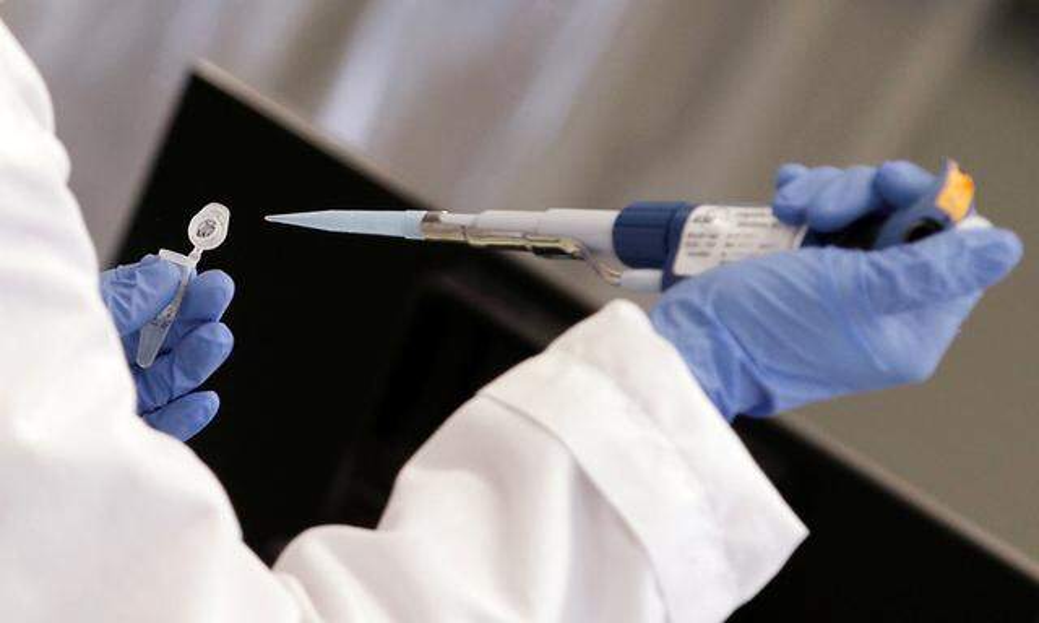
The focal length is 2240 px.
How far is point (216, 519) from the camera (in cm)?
70.5
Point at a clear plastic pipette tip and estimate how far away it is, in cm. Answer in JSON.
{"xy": [359, 221], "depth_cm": 97.0}
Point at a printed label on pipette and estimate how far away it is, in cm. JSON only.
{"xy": [731, 237], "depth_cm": 81.7}
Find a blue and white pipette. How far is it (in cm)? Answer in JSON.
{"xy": [651, 231], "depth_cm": 81.5}
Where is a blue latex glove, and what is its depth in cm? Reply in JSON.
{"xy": [830, 299], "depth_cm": 78.4}
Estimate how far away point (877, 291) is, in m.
0.769
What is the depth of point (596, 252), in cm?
84.2
